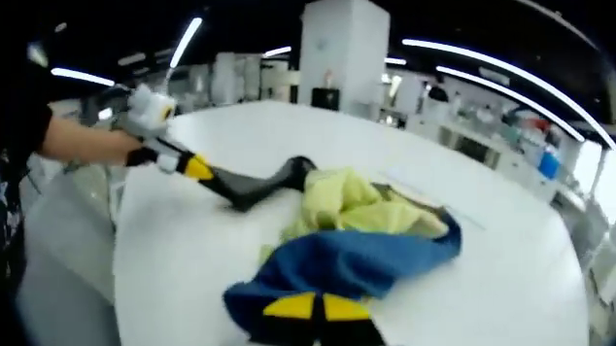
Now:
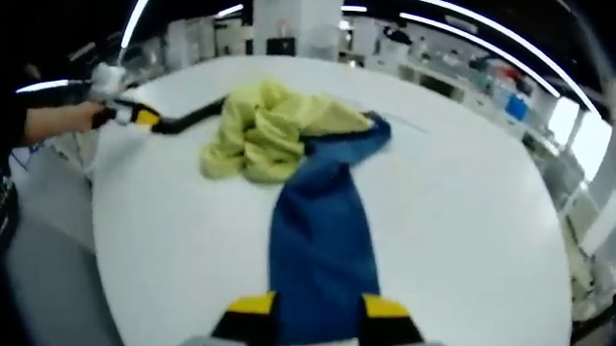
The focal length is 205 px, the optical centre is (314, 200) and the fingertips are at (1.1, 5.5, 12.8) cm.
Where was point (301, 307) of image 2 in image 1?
out of view
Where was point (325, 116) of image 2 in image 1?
[411, 227]
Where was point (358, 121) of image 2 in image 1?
[436, 229]
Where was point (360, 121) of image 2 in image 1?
[438, 229]
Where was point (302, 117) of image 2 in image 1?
[392, 231]
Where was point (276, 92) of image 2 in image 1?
[357, 192]
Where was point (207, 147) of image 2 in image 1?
[274, 238]
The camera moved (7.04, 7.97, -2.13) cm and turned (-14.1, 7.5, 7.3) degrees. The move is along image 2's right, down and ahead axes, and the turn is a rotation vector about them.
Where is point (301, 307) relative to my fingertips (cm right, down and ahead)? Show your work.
In image 1: out of view, so can't triangulate
Estimated depth ≈ 14.0 cm
Right of the camera ≈ -1.0 cm
Down from the camera ≈ 8.1 cm
Offset = (right, down, depth) − fingertips = (-1.0, 8.1, 14.0) − (1.1, 5.5, 12.8) = (-2.1, 2.6, 1.2) cm
Is that point where the fingertips would close? no
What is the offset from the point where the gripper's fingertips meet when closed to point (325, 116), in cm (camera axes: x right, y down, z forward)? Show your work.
In image 1: (411, 227)
Lens distortion: too large to triangulate
Estimated depth ≈ 26.6 cm
Right of the camera ≈ 1.6 cm
Down from the camera ≈ -11.8 cm
Offset = (right, down, depth) − fingertips = (1.6, -11.8, 26.6) − (1.1, 5.5, 12.8) = (0.5, -17.3, 13.8) cm
Is that point where the fingertips would close? no
